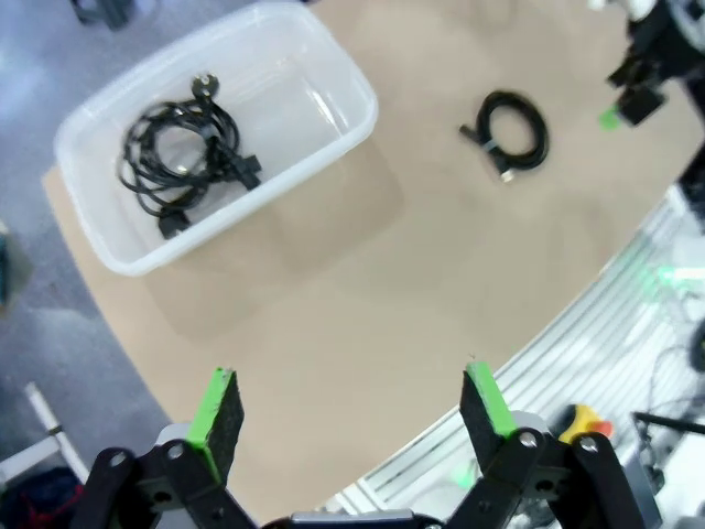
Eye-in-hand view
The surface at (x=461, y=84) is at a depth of 538 millimetres.
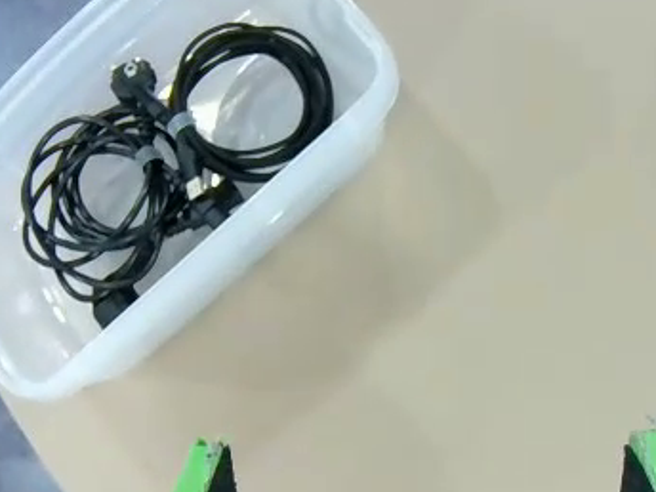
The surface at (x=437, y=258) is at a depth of 489 millimetres.
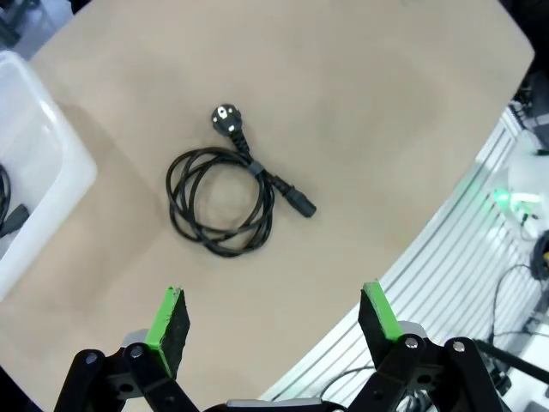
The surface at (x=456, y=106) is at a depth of 420 millimetres.
